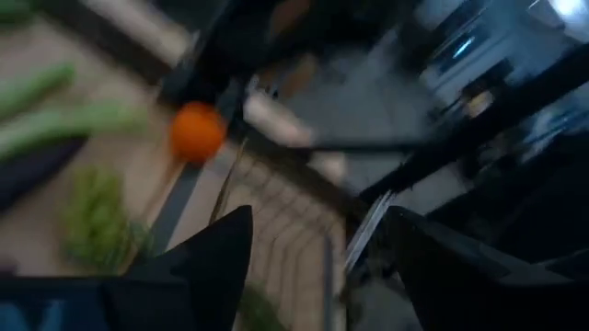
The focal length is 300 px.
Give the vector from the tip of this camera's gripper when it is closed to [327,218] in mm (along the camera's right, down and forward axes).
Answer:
(50, 80, 480)

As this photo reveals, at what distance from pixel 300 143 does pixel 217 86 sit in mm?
167

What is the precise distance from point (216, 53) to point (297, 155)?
0.213 m

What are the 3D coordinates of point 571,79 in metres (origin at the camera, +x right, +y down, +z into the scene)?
(0.362, -0.117, 0.387)

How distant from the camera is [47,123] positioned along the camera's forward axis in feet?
1.005

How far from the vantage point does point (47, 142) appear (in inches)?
12.19

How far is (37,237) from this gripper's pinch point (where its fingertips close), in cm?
30.6

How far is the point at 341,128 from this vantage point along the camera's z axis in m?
2.940

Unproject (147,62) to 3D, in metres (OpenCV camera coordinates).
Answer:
(-0.244, -0.174, 0.485)

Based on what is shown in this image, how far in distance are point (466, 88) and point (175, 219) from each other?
6045 mm

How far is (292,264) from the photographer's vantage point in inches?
18.31

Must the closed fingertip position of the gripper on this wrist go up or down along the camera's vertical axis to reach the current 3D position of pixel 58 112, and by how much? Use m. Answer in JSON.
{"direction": "up", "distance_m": 0.080}

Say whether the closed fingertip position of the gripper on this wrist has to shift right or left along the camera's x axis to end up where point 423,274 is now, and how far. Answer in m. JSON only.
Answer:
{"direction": "right", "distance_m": 0.025}

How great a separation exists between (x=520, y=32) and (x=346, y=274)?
5.804 m

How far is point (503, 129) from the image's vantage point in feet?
1.452

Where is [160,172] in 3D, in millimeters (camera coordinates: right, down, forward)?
(-184, 5, 402)

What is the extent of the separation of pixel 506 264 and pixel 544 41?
20.150ft

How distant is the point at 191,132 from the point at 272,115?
0.282m

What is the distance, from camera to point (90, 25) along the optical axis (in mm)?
447

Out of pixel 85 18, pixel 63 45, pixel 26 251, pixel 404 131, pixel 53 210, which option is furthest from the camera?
pixel 404 131

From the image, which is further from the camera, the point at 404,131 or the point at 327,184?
the point at 404,131

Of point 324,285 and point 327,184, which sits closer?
point 324,285

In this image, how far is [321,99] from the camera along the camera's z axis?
3.013 m

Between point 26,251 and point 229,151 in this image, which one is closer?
point 26,251

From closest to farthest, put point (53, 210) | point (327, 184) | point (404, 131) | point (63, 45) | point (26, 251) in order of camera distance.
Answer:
point (26, 251) → point (53, 210) → point (63, 45) → point (327, 184) → point (404, 131)

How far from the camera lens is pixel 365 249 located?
1.983 feet

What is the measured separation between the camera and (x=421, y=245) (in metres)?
0.082
